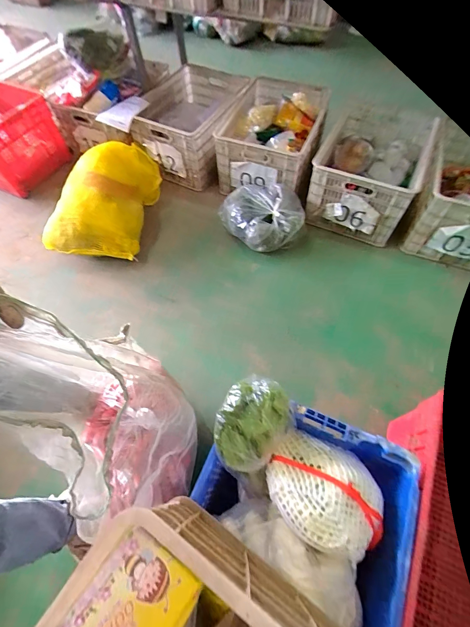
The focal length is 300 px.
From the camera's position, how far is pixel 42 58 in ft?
5.737

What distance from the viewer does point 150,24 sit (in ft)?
6.595

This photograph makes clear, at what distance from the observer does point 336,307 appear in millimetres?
1094

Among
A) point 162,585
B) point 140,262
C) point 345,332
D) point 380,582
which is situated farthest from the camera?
point 140,262

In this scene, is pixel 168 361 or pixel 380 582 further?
pixel 168 361

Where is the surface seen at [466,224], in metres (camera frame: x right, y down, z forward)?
(0.775, -0.297, 0.993)

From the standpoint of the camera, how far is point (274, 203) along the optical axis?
118.0 centimetres

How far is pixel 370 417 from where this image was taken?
2.997 ft

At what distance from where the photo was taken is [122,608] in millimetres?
294

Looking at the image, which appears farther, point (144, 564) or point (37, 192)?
point (37, 192)

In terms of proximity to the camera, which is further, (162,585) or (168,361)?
(168,361)

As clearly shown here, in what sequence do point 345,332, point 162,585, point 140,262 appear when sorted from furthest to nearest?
point 140,262 > point 345,332 > point 162,585

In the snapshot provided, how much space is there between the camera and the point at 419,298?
1011 millimetres

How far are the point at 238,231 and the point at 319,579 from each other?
1.043 m

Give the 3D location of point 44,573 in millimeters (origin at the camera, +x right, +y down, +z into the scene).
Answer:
(-457, 623, 712)

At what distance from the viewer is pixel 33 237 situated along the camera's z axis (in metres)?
1.312

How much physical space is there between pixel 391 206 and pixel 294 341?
1.961 feet

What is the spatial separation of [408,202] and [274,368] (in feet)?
2.449

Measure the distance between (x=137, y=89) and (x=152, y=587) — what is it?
5.751ft

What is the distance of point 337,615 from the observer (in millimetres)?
487

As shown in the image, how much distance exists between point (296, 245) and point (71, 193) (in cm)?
91.2

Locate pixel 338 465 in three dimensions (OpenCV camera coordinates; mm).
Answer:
(205, 301, 587)

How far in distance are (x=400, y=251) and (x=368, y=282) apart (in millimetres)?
205
